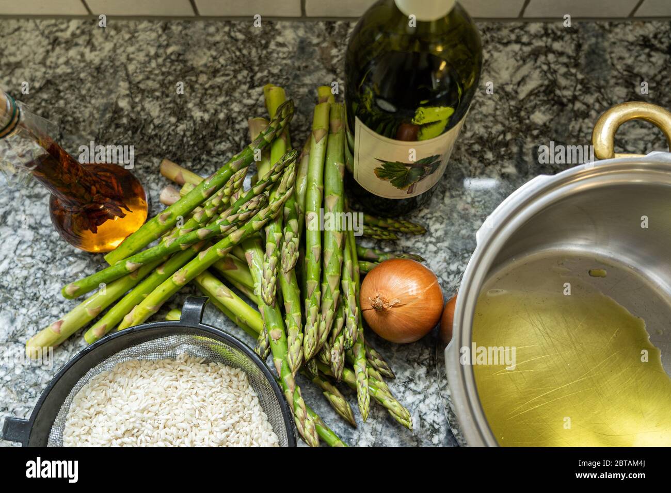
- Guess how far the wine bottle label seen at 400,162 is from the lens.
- roughly 0.522 m
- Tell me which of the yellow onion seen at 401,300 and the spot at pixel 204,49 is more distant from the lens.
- the spot at pixel 204,49
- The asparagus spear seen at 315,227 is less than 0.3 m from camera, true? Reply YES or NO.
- NO
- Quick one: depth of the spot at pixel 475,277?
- roughly 0.485 m
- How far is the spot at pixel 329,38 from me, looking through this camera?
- roughly 0.684 m
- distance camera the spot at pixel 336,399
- roughly 0.569 m
